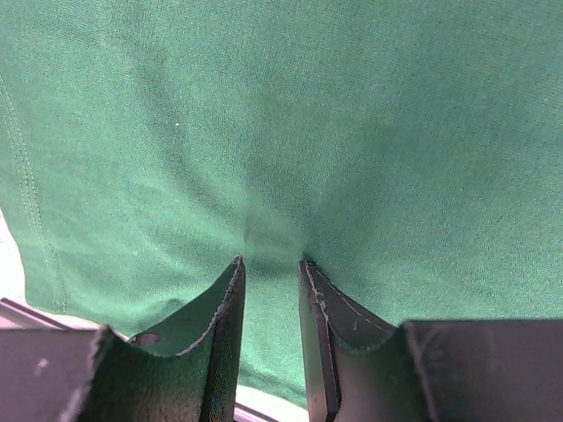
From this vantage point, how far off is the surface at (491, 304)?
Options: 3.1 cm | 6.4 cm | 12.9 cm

12.9 cm

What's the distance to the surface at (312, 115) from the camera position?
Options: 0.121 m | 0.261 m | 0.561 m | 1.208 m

0.121 m

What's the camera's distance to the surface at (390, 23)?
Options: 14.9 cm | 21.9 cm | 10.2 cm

10.2 cm

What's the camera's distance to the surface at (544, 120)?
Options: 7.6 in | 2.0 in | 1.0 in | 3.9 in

3.9 in

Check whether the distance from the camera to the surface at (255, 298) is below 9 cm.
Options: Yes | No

No

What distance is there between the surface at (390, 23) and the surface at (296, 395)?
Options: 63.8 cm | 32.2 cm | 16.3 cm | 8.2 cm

16.3 cm

